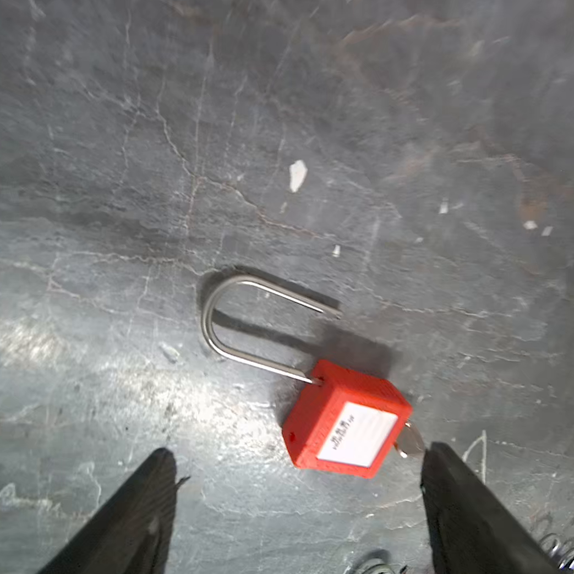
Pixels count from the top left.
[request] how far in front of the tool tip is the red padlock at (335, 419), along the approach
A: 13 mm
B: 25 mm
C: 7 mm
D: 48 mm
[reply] D
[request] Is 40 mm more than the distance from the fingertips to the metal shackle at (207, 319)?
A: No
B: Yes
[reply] A
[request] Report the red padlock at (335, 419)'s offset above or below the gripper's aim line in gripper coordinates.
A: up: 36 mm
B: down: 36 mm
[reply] B
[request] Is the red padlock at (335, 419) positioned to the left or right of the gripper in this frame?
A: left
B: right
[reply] B
